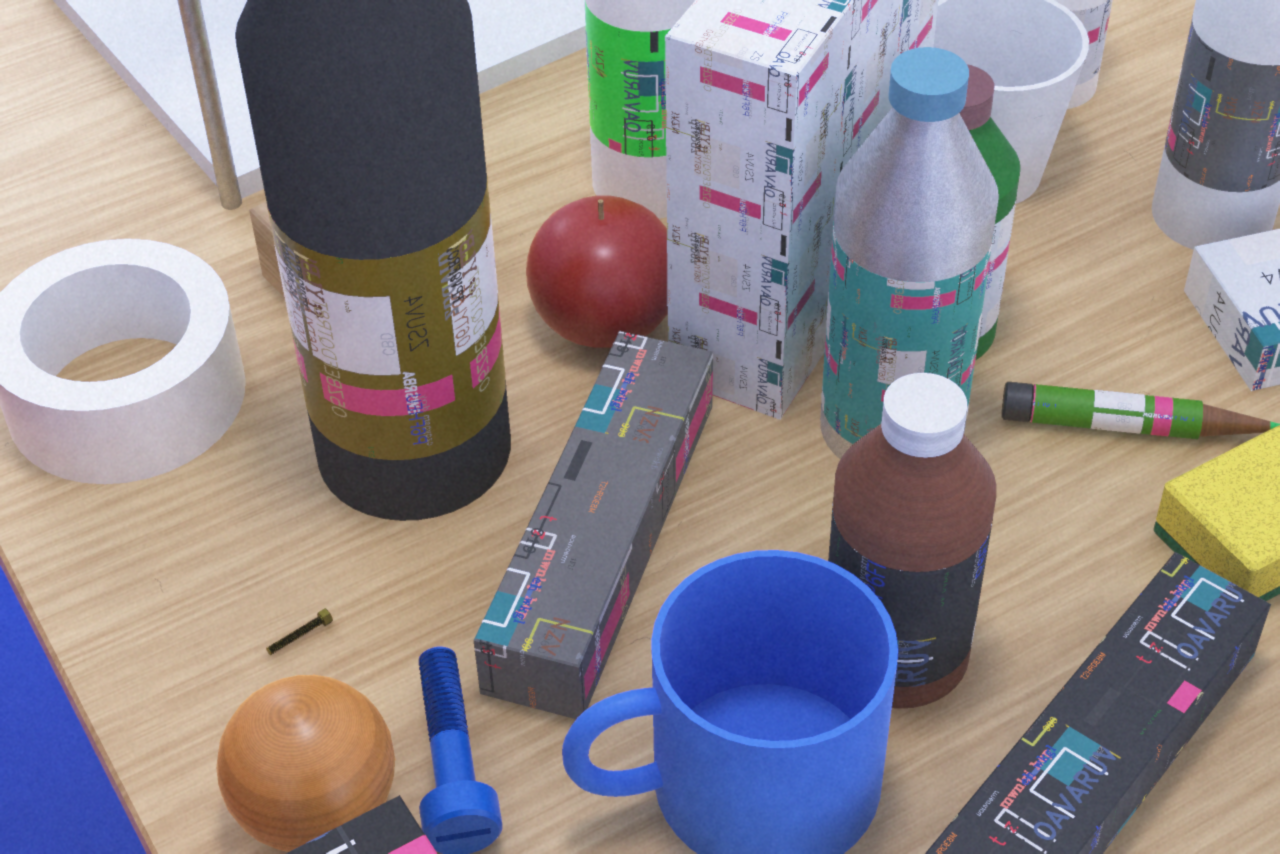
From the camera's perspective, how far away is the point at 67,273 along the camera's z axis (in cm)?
95.3

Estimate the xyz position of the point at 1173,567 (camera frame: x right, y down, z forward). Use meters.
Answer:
(0.216, 0.057, 0.840)

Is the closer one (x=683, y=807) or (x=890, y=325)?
(x=683, y=807)

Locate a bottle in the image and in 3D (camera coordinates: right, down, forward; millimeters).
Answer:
(907, 249), at (106, -70, 824)

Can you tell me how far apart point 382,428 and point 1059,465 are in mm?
301

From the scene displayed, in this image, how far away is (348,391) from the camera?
856mm

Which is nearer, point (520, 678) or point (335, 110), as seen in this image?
point (335, 110)

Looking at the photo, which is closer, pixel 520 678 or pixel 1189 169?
pixel 520 678

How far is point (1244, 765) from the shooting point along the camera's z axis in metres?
0.818

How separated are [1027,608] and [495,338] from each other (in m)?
0.251

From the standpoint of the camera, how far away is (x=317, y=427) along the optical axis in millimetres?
894

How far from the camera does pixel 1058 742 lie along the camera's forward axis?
0.784 meters

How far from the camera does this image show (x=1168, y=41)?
44.75 inches

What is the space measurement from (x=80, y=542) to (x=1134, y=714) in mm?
452

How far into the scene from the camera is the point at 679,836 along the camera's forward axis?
799 mm

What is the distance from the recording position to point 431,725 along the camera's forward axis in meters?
0.815

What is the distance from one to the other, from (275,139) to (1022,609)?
14.29 inches

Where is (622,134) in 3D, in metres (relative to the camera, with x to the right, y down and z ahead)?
(-0.009, -0.142, 1.008)
